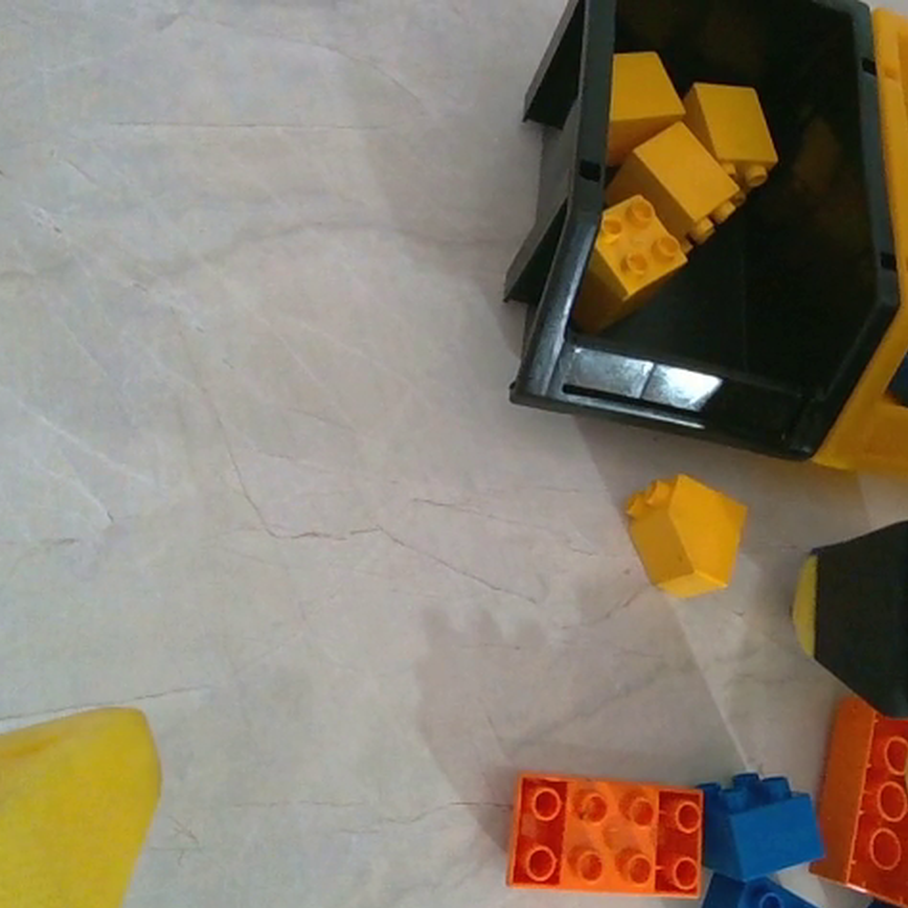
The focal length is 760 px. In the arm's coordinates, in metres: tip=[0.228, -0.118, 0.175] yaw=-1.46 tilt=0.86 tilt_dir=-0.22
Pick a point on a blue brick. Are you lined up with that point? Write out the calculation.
Blue brick: pixel (759, 824)
Going straight down, the gripper lands at: (351, 742)
Offset right in the image: about 0.123 m
Offset up in the image: about -0.027 m
Image right, in the arm's axes = (cos(yaw), sin(yaw)) = (cos(-1.46), sin(-1.46)) = (0.111, -0.994)
Image up, in the arm's axes = (-sin(yaw), cos(yaw)) = (0.994, 0.111)
Move = offset right * image right + offset up * image up = 0.123 * (0.111, -0.994) + (-0.027) * (0.994, 0.111) = (-0.013, -0.125) m
New position = tip + move = (0.228, -0.118) + (-0.013, -0.125) = (0.215, -0.243) m
Length of the move = sqrt((-0.013)^2 + (-0.125)^2) = 0.126 m
Lined up (within 0.02 m)? 0.126 >= 0.02, so no
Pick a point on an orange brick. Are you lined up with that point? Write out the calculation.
Orange brick: pixel (585, 834)
Going straight down, the gripper lands at: (351, 742)
Offset right in the image: about 0.069 m
Offset up in the image: about -0.028 m
Image right, in the arm's axes = (cos(yaw), sin(yaw)) = (cos(-1.46), sin(-1.46)) = (0.111, -0.994)
Image up, in the arm's axes = (-sin(yaw), cos(yaw)) = (0.994, 0.111)
Move = offset right * image right + offset up * image up = 0.069 * (0.111, -0.994) + (-0.028) * (0.994, 0.111) = (-0.020, -0.072) m
New position = tip + move = (0.228, -0.118) + (-0.020, -0.072) = (0.208, -0.190) m
Length of the move = sqrt((-0.020)^2 + (-0.072)^2) = 0.075 m
Lined up (within 0.02 m)? 0.075 >= 0.02, so no
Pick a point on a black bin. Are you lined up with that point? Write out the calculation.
Black bin: pixel (751, 349)
Going straight down, the gripper lands at: (351, 742)
Offset right in the image: about 0.156 m
Offset up in the image: about 0.155 m
Image right, in the arm's axes = (cos(yaw), sin(yaw)) = (cos(-1.46), sin(-1.46)) = (0.111, -0.994)
Image up, in the arm's axes = (-sin(yaw), cos(yaw)) = (0.994, 0.111)
Move = offset right * image right + offset up * image up = 0.156 * (0.111, -0.994) + 0.155 * (0.994, 0.111) = (0.171, -0.138) m
New position = tip + move = (0.228, -0.118) + (0.171, -0.138) = (0.399, -0.256) m
Length of the move = sqrt(0.171^2 + (-0.138)^2) = 0.220 m
Lined up (within 0.02 m)? 0.220 >= 0.02, so no
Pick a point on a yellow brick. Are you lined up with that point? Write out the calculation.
Yellow brick: pixel (644, 104)
Going straight down, the gripper lands at: (351, 742)
Offset right in the image: about 0.095 m
Offset up in the image: about 0.242 m
Image right, in the arm's axes = (cos(yaw), sin(yaw)) = (cos(-1.46), sin(-1.46)) = (0.111, -0.994)
Image up, in the arm's axes = (-sin(yaw), cos(yaw)) = (0.994, 0.111)
Move = offset right * image right + offset up * image up = 0.095 * (0.111, -0.994) + 0.242 * (0.994, 0.111) = (0.251, -0.068) m
New position = tip + move = (0.228, -0.118) + (0.251, -0.068) = (0.479, -0.186) m
Length of the move = sqrt(0.251^2 + (-0.068)^2) = 0.260 m
Lined up (within 0.02 m)? 0.260 >= 0.02, so no
